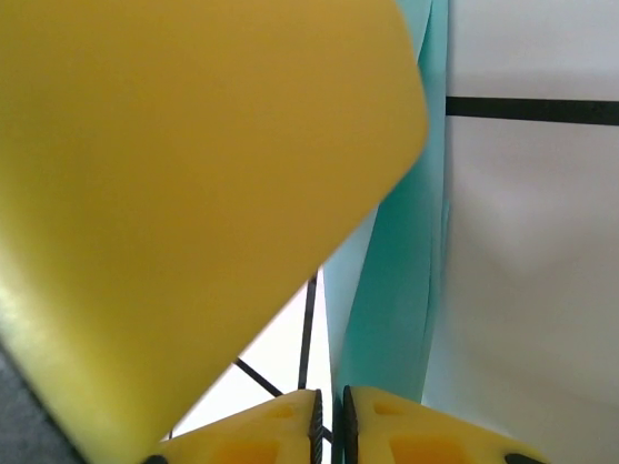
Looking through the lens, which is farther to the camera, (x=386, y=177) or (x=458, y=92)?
(x=458, y=92)

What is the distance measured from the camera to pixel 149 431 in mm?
32

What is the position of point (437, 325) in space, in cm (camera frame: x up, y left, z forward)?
(-2.2, -3.0, 10.2)

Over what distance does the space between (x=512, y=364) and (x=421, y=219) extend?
0.036 meters

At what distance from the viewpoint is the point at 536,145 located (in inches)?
3.25

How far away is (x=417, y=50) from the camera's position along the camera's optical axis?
99 mm

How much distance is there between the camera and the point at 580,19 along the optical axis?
7.5cm

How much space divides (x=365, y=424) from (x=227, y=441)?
2.2 centimetres

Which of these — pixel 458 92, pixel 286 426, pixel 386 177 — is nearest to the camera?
pixel 386 177

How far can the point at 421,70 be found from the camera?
9.9cm

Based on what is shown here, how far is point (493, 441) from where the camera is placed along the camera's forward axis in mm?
65

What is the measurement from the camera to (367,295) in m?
0.109

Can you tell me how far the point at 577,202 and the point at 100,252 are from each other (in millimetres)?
79

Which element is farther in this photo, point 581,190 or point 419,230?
point 419,230

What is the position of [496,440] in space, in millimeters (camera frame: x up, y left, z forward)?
(-32, -28, 64)

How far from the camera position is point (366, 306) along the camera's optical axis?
0.109m

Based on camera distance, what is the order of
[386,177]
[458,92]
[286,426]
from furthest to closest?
[458,92] → [286,426] → [386,177]

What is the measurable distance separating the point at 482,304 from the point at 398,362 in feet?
0.083

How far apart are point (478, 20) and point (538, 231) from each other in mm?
44

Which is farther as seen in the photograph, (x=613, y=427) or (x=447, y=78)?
(x=447, y=78)

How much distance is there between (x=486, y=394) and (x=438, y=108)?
6.4 centimetres

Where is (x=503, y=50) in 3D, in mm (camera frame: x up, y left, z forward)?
(36, -38, 86)

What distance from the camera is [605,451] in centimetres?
7.7
